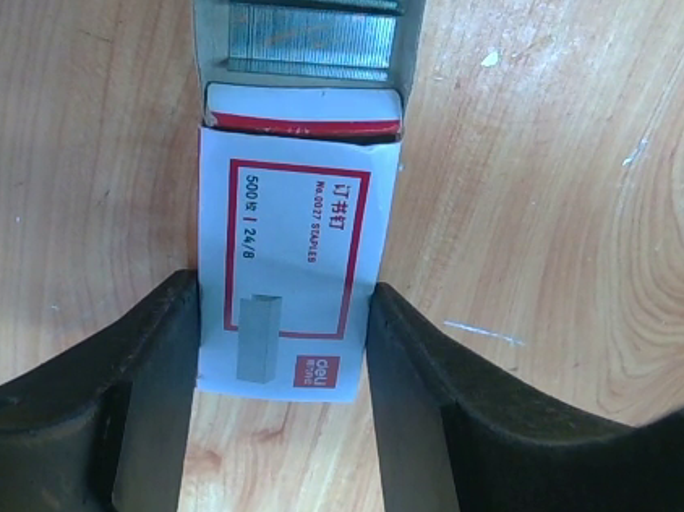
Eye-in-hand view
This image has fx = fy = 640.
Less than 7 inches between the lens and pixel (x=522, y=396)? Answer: yes
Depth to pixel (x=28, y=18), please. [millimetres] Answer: about 111 millimetres
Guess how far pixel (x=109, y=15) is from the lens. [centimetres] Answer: about 11.2 centimetres
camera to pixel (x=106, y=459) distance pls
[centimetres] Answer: about 7.2 centimetres
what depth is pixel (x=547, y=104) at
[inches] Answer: about 5.2 inches
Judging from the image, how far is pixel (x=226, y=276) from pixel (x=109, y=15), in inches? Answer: about 2.2 inches
